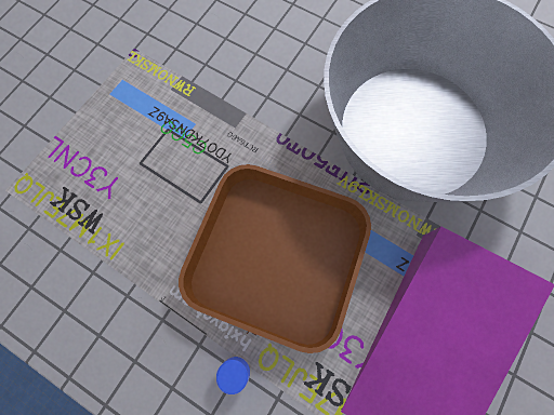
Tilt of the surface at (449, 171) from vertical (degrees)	90
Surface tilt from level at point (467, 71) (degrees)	72
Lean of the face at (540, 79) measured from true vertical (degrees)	16
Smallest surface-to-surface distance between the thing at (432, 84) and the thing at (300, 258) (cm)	2.2
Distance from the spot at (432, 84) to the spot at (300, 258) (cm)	23.3
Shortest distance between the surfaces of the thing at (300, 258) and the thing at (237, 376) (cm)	2.5
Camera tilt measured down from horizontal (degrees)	74
